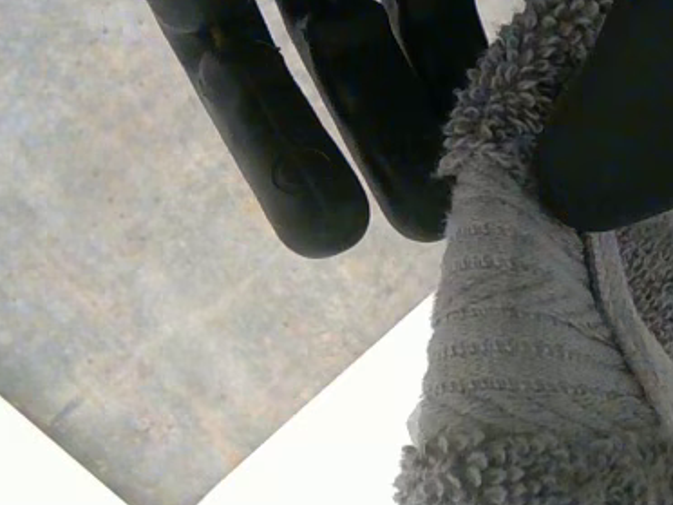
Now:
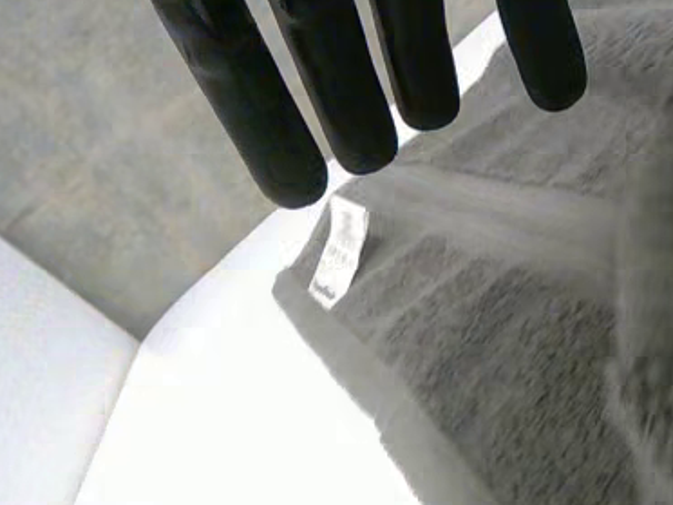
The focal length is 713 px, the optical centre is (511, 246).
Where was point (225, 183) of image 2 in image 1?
[262, 376]
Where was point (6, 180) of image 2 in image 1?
[55, 375]
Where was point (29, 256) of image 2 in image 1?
[69, 449]
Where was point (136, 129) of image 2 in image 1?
[182, 326]
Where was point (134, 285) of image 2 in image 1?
[167, 477]
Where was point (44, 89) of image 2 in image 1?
[100, 290]
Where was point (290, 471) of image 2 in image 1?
out of view
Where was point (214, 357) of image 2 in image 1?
out of view
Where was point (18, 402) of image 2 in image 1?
out of view
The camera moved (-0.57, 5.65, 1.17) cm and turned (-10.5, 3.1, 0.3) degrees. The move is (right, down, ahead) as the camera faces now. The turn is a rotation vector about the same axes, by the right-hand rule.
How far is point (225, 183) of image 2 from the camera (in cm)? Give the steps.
In image 1: (262, 376)
Lens distortion: small
With the camera's turn undone = (262, 376) rotated by (10.5, -3.1, -0.3) degrees = (223, 247)
Shift in y = 247 - 183 = 64 px
Pixels from centre = 247 - 246 = 1 px
Depth = (focal length * move down - pixels from centre * move ahead) / shift = (713 * 5.65 - 1 * 1.17) / 64 = (4028.45 - 1.17) / 64 = 4027.28 / 64 = 62.9 cm
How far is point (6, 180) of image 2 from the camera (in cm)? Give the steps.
In image 1: (55, 375)
Lens distortion: too large to triangulate
Estimated depth: about 57.2 cm
